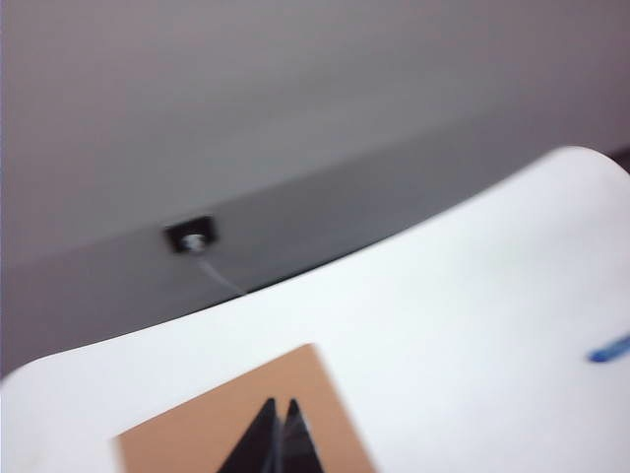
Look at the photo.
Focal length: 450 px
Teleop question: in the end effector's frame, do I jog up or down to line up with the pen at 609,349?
Down.
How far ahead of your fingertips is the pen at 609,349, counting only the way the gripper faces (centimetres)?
25.7 centimetres.
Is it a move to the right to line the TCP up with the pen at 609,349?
yes
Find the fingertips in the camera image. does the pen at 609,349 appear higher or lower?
Higher.
